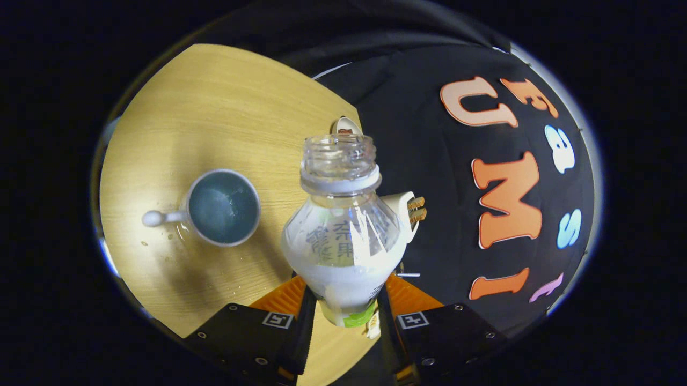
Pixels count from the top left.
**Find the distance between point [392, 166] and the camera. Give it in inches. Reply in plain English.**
Close to 25.5 in.

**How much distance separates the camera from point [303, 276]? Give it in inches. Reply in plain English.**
3.1 in.

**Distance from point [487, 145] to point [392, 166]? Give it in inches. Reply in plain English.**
Somewhere around 15.4 in.

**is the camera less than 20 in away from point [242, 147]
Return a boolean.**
true

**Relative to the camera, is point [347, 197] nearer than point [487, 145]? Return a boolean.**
true

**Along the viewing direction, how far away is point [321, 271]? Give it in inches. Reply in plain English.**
Close to 2.8 in.

